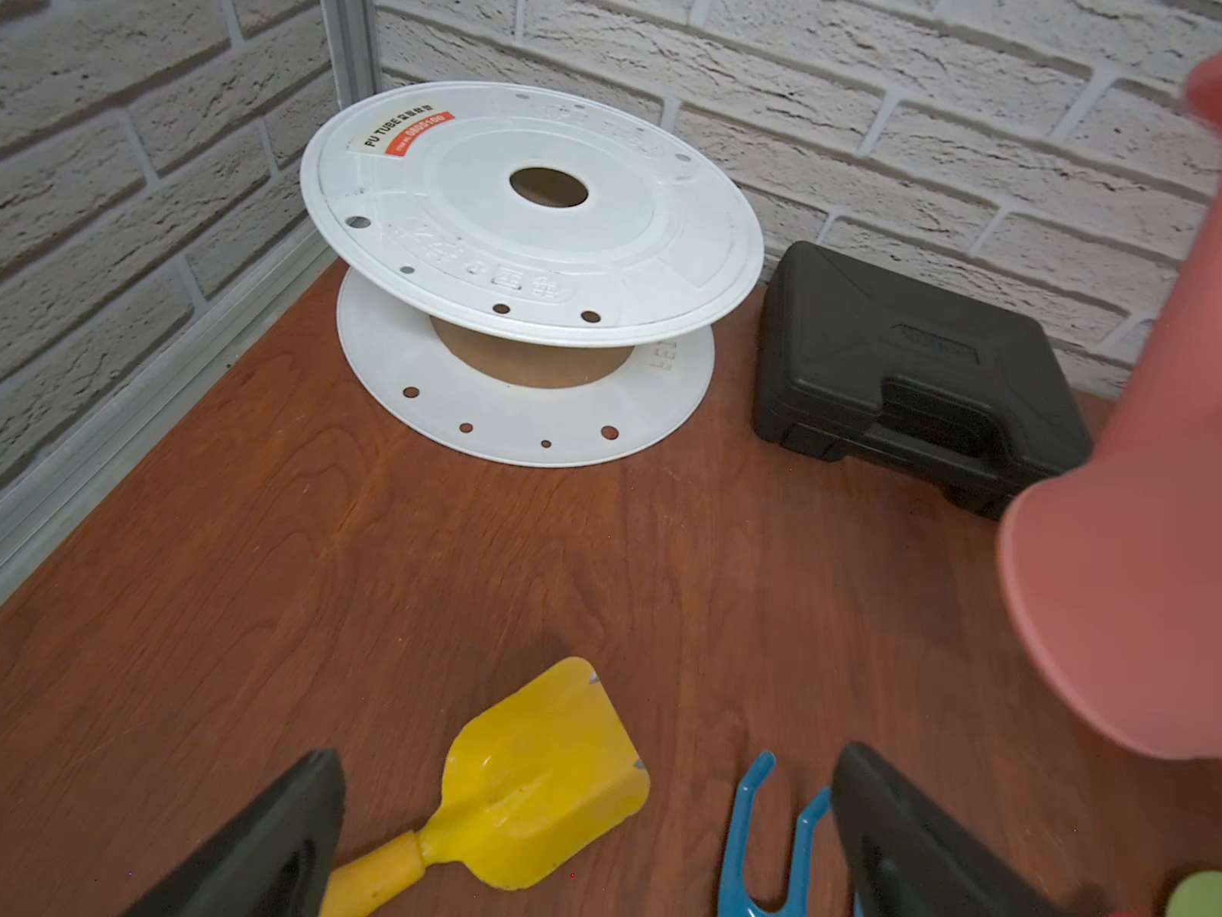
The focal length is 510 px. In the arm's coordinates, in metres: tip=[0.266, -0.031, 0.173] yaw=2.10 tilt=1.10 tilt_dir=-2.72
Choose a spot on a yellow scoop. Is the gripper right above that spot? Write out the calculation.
Yellow scoop: at (535, 762)
Spot straight below the gripper: (516, 822)
Offset right in the picture ~ 0.007 m
Offset up in the picture ~ 0.022 m
Picture right, in the arm's axes = (cos(yaw), sin(yaw)) = (cos(2.10), sin(2.10)) = (-0.505, 0.863)
Picture up, in the arm's axes = (-sin(yaw), cos(yaw)) = (-0.863, -0.505)
Move = offset right * picture right + offset up * picture up = 0.007 * (-0.505, 0.863) + 0.022 * (-0.863, -0.505) = (-0.023, -0.005) m
Target = tip + move = (0.266, -0.031) + (-0.023, -0.005) = (0.243, -0.036) m
Distance to move = sqrt((-0.023)**2 + (-0.005)**2) = 0.024 m
Lined up (within 0.02 m)? 0.024 >= 0.02, so no
